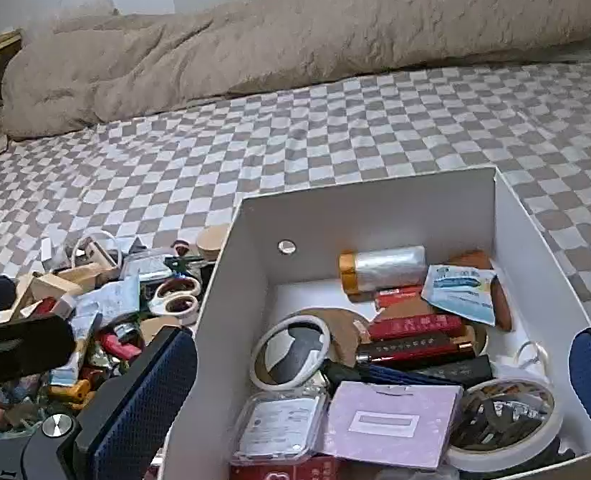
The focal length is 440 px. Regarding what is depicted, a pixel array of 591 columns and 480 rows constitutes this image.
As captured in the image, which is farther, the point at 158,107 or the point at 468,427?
the point at 158,107

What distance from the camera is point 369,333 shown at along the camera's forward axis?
366 millimetres

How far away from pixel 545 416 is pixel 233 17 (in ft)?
3.823

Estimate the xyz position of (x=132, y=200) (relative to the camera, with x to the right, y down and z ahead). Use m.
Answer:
(-0.288, -0.062, 0.740)

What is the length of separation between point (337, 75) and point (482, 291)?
2.544 feet

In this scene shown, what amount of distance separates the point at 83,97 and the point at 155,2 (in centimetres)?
41.0

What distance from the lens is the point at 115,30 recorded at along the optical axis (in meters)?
1.110

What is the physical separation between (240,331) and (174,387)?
0.959 ft

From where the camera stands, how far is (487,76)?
2.915ft

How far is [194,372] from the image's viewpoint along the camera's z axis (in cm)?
11.2

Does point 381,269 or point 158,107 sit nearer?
point 381,269

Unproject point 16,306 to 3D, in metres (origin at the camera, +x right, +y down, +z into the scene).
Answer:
(-0.361, 0.090, 0.481)

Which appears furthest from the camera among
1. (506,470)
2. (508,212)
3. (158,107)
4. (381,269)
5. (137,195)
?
(158,107)

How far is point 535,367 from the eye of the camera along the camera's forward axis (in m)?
0.323

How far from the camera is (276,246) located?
0.478 metres

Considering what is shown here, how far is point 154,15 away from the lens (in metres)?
1.184

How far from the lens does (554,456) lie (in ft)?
0.740

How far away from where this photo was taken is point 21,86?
108.1cm

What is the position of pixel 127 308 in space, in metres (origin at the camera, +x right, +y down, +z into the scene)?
(-0.184, 0.075, 0.453)

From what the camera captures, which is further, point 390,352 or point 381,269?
point 381,269

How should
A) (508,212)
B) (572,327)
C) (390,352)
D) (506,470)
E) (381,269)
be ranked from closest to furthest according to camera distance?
(506,470), (572,327), (390,352), (508,212), (381,269)

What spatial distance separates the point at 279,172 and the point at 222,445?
49.1 cm

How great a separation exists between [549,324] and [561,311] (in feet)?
0.104
